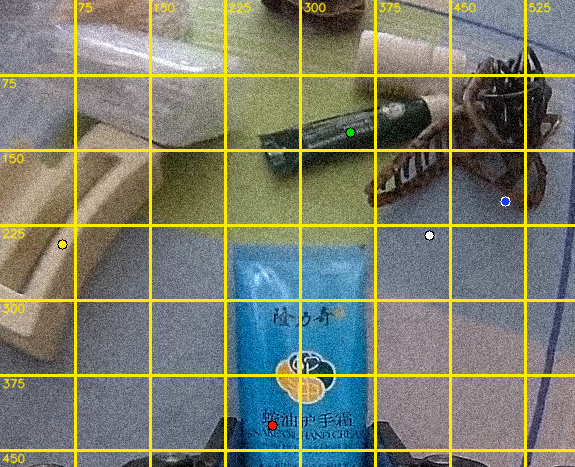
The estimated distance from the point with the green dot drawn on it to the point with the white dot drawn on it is 5 cm.
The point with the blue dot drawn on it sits 22 cm from the camera.
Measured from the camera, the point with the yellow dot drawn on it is 18 cm away.
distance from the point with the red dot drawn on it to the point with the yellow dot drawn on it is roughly 9 cm
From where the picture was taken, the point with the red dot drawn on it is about 13 cm away.
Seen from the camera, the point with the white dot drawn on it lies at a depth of 21 cm.
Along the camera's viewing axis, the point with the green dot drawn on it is 23 cm out.
